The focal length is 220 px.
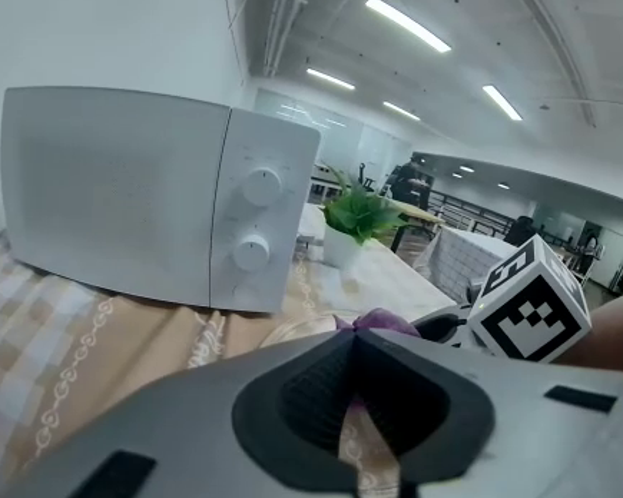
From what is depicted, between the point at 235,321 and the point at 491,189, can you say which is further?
the point at 491,189

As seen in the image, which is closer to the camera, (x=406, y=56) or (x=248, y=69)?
(x=406, y=56)

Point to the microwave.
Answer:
(132, 199)

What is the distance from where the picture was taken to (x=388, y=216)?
1.364 ft

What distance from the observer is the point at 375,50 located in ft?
10.435

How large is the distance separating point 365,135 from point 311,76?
6.743 ft

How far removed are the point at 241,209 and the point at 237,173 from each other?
3.8cm

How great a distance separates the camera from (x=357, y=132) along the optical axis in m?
4.958

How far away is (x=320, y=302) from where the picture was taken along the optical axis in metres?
0.360

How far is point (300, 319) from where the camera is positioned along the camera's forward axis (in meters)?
0.316

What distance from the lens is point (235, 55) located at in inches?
88.37

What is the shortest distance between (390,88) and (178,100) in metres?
5.992

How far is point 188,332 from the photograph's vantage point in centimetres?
24.6

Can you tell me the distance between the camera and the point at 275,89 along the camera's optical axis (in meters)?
4.493

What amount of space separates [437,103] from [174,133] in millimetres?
6146

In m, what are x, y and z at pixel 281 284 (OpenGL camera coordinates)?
(-0.039, -0.045, -0.282)

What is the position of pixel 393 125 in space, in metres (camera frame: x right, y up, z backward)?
(2.096, 3.295, -4.870)

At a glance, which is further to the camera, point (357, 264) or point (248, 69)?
point (248, 69)
